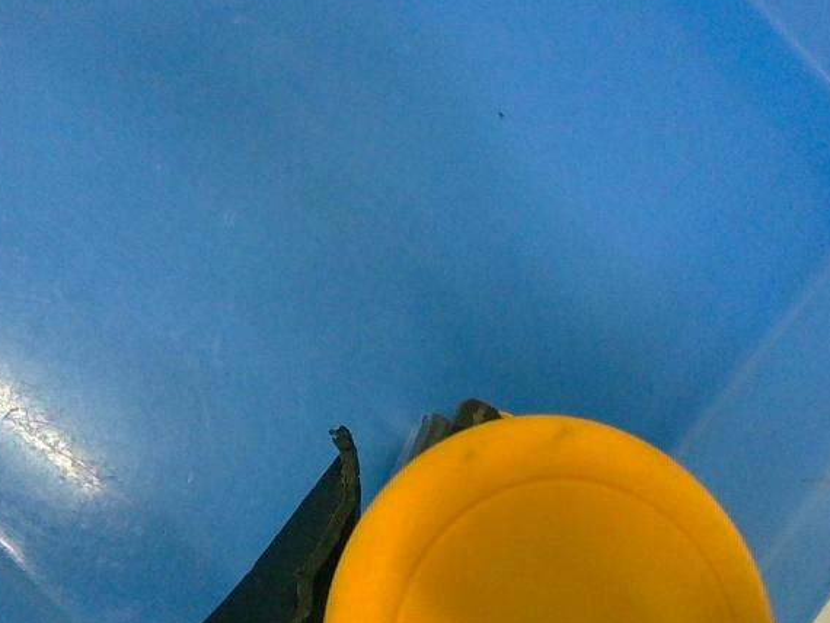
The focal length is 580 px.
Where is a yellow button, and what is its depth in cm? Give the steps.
Position in the image: (545, 545)
Edges: (348, 545), (744, 545)
Apparent size = 744 - 348 = 396 px
True size ≈ 4.2 cm
Distance = focal length × true size / apparent size = 580 × 4.2 / 396 = 6.2 cm
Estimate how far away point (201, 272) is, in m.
0.113
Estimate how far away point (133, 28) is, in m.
0.120
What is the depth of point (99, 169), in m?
0.113
